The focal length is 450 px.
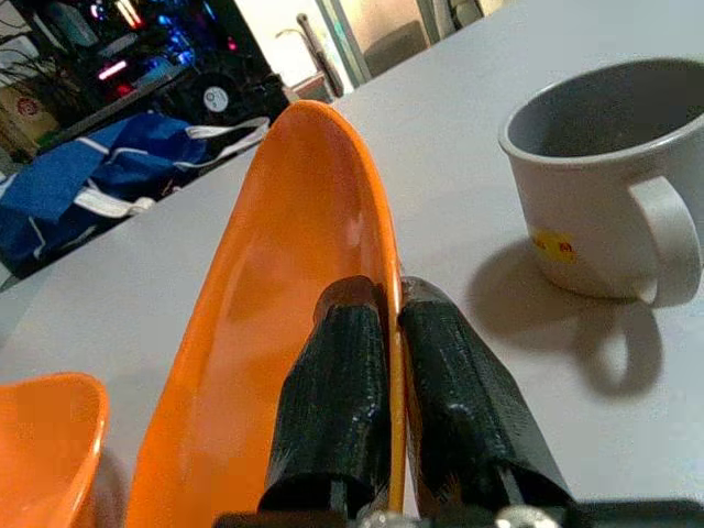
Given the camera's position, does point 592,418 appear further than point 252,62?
No

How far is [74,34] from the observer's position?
3.350 feet

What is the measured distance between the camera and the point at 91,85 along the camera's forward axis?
106.9 centimetres

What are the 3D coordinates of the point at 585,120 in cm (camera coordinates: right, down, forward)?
(11.2, -6.7, 21.3)

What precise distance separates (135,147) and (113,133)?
3.9 centimetres

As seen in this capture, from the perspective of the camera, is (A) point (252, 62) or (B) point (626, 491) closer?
(B) point (626, 491)

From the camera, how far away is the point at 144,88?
887 millimetres

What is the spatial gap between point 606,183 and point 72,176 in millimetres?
791

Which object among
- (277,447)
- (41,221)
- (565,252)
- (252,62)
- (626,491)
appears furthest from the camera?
(252,62)

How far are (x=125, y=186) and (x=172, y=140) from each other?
11.4 centimetres

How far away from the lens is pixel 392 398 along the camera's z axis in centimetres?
7.0

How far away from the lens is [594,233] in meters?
0.179

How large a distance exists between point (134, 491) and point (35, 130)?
3.623 feet

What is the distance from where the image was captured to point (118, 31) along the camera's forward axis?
1.027 metres

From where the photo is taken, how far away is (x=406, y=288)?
8.6 cm

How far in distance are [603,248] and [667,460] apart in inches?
3.10

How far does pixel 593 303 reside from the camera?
8.16 inches

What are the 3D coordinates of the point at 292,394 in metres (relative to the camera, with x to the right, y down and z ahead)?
(-0.009, 0.020, 0.068)

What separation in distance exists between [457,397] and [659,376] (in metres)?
0.154

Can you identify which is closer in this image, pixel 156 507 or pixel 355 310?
pixel 355 310

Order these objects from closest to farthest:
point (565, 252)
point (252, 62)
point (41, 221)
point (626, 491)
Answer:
point (626, 491) → point (565, 252) → point (41, 221) → point (252, 62)

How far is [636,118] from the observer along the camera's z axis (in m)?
0.198

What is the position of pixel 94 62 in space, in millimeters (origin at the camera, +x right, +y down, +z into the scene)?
(-607, -466, 1050)
